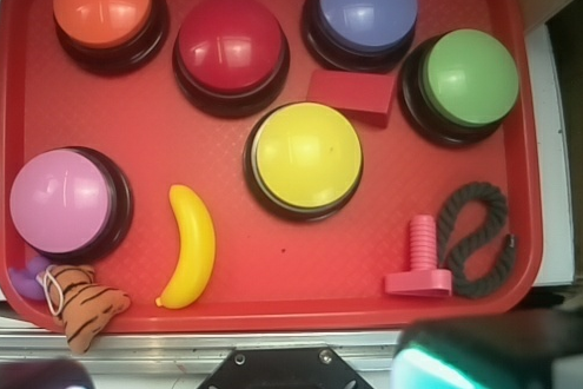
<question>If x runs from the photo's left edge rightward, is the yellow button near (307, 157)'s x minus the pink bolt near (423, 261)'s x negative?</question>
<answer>yes</answer>
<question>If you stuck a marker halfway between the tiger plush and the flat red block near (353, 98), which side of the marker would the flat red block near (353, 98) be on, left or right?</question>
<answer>right</answer>
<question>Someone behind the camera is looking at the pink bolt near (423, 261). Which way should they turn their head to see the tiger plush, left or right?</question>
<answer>left</answer>
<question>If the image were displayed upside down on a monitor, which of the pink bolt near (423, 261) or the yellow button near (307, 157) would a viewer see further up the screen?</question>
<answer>the pink bolt</answer>
